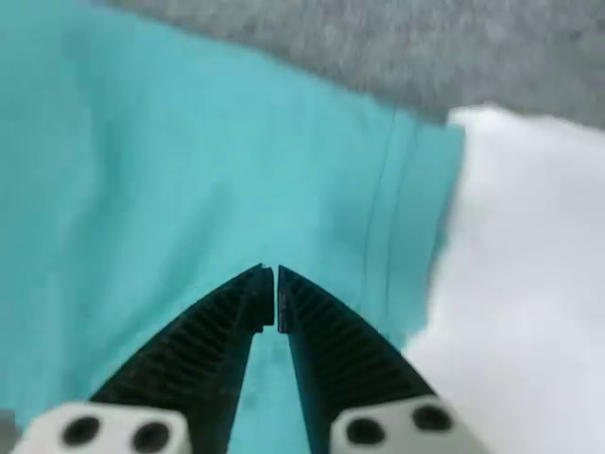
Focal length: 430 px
Q: Can you tell how far the teal cloth at (x=171, y=170) is from the camera? Roughly is fine.
A: About 165 millimeters.
Q: Is distance camera to the folded white shirt at (x=529, y=246) smaller than 100 millimeters?
A: Nope.
Q: What's the camera's distance to the surface at (x=150, y=119)? Roughly is fine.
A: About 163 millimeters.
